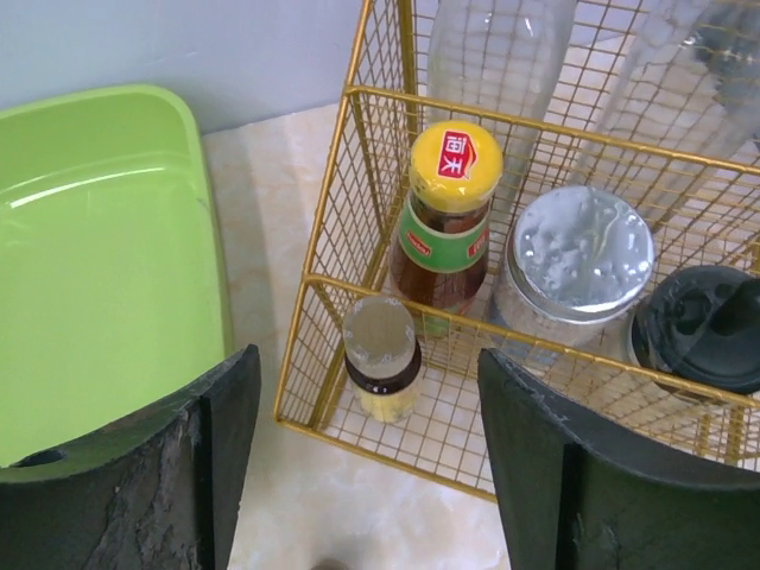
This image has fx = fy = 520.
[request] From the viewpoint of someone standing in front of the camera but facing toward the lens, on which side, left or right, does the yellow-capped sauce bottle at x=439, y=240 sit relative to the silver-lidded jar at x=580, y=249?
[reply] right
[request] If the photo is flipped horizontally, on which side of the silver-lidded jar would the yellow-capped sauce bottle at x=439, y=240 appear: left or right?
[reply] right
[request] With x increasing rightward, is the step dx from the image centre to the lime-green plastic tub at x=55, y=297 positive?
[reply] no
